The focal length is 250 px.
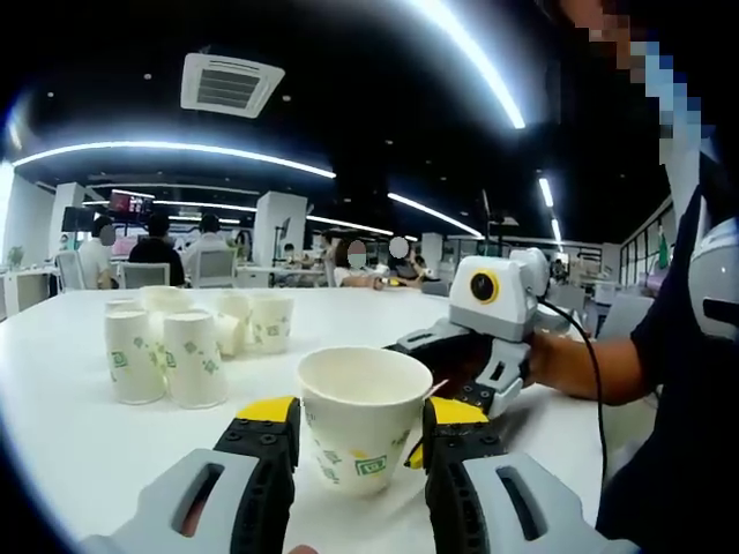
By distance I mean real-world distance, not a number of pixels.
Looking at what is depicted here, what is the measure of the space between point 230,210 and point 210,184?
0.777 metres

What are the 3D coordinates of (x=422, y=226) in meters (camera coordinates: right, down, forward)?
(1.186, -1.343, 5.057)

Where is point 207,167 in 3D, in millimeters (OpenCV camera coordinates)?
(-2942, -2242, 3410)

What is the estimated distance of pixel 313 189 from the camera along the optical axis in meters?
4.750

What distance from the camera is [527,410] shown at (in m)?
0.200

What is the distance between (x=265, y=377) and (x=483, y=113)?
2.892m

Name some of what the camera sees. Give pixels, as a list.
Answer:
- bench (69, 427)

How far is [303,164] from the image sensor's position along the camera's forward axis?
352.9 centimetres

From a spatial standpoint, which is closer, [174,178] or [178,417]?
[178,417]

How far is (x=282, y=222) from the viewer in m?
4.352

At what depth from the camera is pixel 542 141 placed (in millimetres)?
1990

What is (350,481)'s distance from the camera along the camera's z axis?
104 millimetres

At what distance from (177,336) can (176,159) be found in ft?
15.623

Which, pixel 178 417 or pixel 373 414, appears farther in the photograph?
pixel 178 417

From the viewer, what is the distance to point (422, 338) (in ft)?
0.675

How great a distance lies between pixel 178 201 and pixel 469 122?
5561 mm

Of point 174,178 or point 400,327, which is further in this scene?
point 174,178

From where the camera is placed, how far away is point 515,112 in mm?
1597
